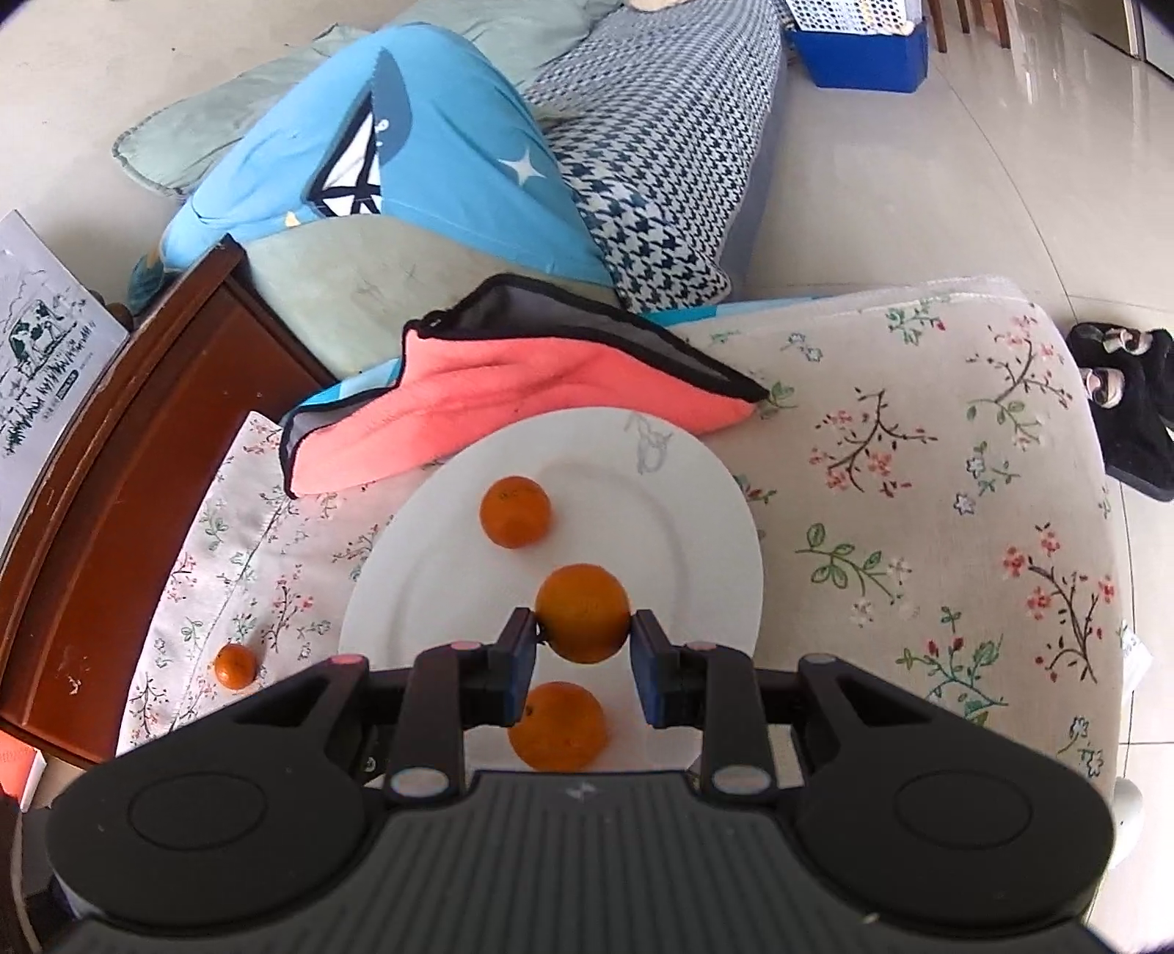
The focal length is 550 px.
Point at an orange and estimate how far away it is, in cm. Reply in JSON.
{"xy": [580, 604], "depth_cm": 13.6}
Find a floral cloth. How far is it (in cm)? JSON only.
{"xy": [919, 472], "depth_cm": 18.8}
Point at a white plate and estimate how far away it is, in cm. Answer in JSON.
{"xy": [646, 505], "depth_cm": 22.7}
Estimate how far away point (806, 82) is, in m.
1.19
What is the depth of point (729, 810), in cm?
5.2
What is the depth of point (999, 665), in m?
0.14
